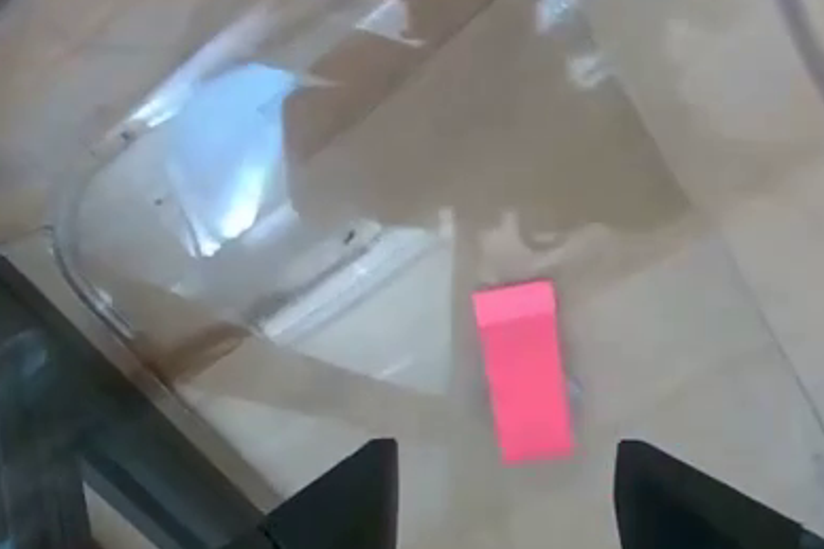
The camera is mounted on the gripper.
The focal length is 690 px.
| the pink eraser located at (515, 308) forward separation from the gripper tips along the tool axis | 8.9 cm. |
